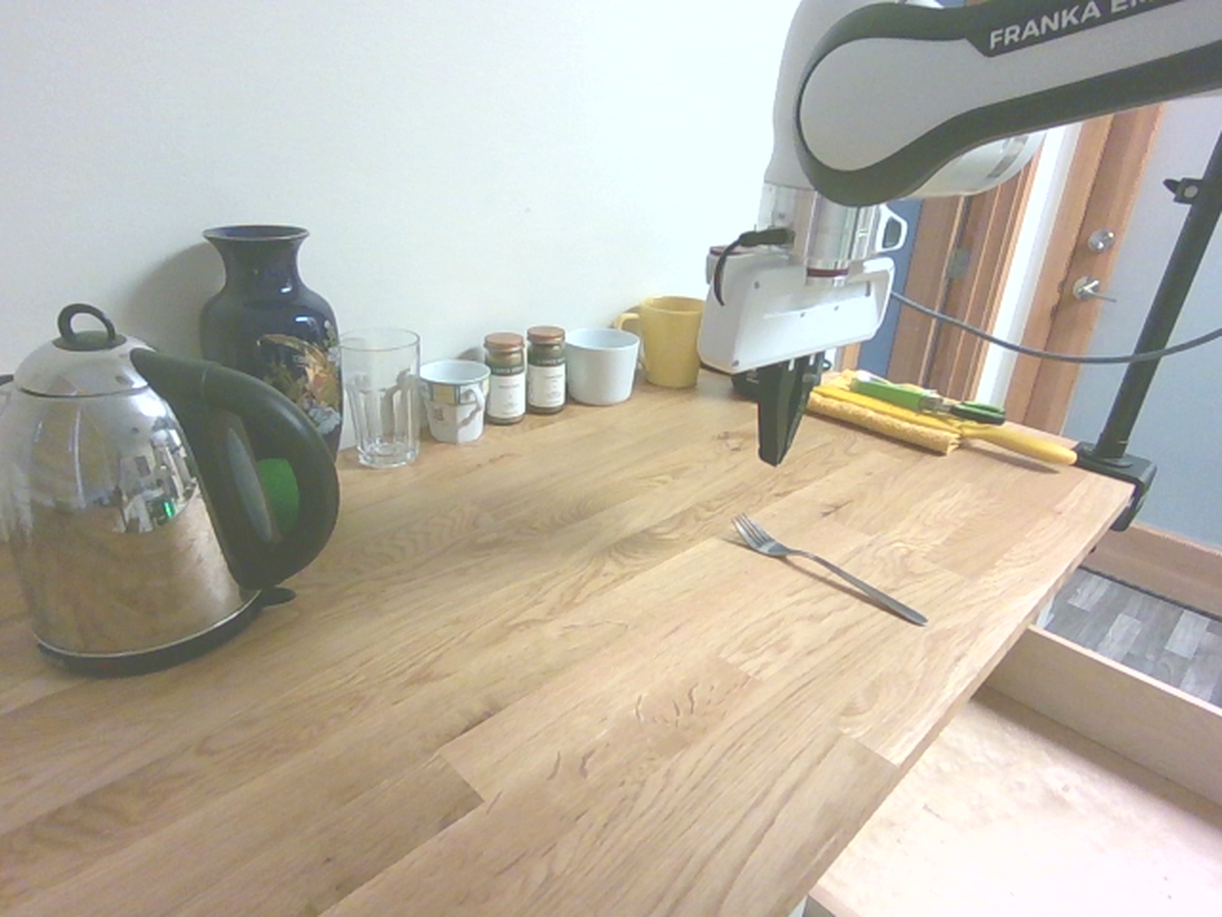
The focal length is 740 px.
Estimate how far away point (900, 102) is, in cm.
37.4
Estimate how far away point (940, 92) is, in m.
0.365
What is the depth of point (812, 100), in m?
0.404
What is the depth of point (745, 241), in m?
0.511
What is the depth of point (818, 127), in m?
0.405
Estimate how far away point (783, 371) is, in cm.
59.0
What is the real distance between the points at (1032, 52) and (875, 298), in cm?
29.0
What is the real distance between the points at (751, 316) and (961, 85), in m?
0.196
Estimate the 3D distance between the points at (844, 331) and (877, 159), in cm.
23.1
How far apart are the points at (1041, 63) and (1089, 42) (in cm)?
1.9
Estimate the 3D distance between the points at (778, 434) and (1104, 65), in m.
0.343
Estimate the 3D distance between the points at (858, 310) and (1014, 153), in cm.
18.1
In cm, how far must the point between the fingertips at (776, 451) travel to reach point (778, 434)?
2.6
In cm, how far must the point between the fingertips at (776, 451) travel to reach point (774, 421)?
3.6
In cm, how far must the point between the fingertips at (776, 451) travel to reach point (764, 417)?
3.6
